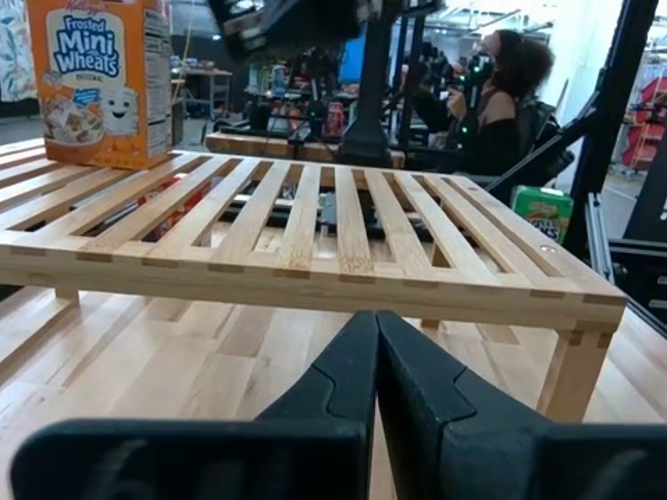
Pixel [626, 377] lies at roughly 0.428 metres from the camera.
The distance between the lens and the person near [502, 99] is 1.842 metres.
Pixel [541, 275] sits 0.207 metres from the camera.
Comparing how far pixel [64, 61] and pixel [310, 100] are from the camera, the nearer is pixel [64, 61].
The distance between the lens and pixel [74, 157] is 0.319 metres.
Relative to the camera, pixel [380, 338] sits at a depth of 0.087 metres.
